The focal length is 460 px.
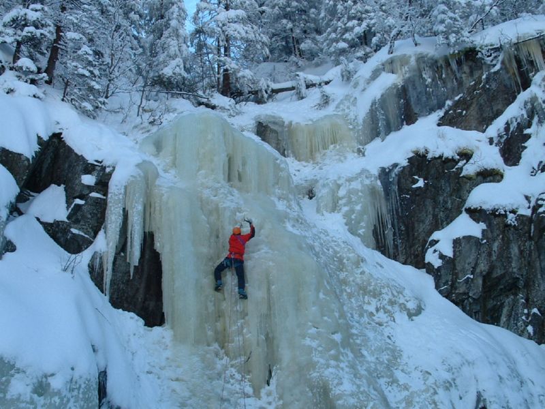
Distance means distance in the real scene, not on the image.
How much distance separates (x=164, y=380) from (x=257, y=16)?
56.8 ft

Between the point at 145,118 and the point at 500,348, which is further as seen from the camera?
the point at 145,118

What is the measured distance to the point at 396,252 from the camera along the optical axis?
39.3 feet

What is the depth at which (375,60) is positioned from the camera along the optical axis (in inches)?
626

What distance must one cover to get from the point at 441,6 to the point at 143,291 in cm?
1247

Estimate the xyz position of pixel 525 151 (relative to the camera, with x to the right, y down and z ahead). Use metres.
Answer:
(6.62, -1.38, 11.98)

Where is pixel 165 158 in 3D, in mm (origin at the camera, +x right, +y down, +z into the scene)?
(-2526, -1083, 10789)

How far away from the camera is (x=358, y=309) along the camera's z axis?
31.9 feet

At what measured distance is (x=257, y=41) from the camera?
709 inches

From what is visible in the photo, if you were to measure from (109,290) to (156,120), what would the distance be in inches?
258

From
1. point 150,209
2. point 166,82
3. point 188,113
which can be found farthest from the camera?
point 166,82

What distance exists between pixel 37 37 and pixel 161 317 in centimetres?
869

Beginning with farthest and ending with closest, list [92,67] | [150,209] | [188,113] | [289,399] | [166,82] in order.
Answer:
[166,82], [92,67], [188,113], [150,209], [289,399]

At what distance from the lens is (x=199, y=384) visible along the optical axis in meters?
7.76

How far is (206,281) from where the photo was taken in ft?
29.1

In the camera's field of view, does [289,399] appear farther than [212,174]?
No

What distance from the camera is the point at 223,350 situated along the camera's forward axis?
331 inches

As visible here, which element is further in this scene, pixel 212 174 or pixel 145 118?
pixel 145 118

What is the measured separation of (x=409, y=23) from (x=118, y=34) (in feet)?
33.2

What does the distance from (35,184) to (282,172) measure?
18.8 ft

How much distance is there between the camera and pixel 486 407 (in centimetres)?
866

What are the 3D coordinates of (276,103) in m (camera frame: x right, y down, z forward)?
(0.17, -3.92, 17.75)

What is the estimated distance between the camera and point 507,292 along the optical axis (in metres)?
11.0
